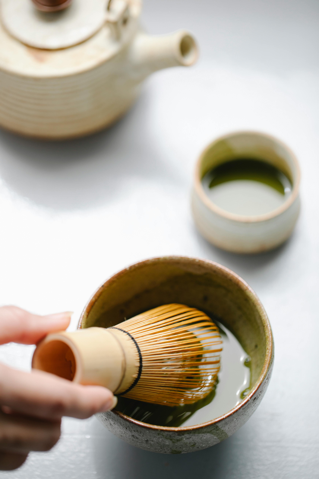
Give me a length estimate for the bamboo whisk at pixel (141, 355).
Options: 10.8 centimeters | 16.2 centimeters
10.8 centimeters
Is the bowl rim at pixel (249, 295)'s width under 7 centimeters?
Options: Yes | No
No
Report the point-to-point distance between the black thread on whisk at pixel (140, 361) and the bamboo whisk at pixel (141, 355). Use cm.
0.4 centimeters.
